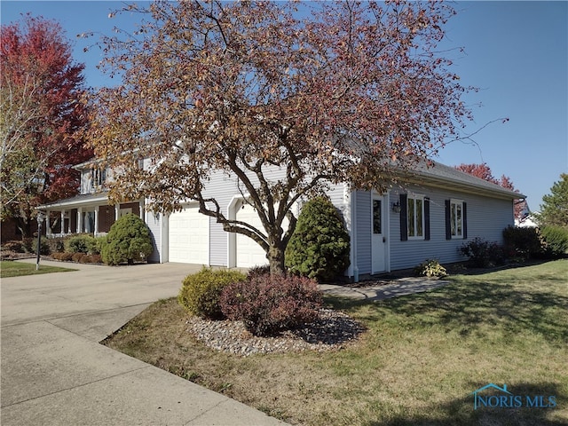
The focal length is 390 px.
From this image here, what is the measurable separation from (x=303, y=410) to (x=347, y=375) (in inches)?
35.9

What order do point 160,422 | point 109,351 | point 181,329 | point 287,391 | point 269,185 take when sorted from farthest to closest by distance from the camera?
1. point 269,185
2. point 181,329
3. point 109,351
4. point 287,391
5. point 160,422

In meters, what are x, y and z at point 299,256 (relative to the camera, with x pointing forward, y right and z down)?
(9.84, 0.39, 1.08)

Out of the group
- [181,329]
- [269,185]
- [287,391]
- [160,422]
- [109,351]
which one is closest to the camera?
[160,422]

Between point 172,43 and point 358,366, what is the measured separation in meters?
5.03

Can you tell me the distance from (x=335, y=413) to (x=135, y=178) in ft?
14.6

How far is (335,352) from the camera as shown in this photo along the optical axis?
16.3 ft

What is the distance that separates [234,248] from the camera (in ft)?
44.8

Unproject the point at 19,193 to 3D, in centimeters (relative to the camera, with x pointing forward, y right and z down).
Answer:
(2100, -1420, -103)

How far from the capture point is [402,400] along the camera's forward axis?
3592 mm

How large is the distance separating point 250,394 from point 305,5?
559 centimetres

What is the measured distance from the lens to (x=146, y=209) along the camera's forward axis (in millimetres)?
6418

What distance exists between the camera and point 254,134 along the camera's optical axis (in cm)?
535

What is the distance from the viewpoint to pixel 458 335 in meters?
5.56

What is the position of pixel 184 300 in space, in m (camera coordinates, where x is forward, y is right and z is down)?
(6.42, -1.64, 1.44)

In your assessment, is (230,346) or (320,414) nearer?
(320,414)

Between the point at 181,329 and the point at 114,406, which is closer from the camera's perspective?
the point at 114,406

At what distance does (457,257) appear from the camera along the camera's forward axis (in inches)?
601

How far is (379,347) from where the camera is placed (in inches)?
202

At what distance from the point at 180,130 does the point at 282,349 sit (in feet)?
11.2

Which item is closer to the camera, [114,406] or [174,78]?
[114,406]

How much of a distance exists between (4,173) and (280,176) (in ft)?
55.2

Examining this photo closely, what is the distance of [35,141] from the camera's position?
22734mm
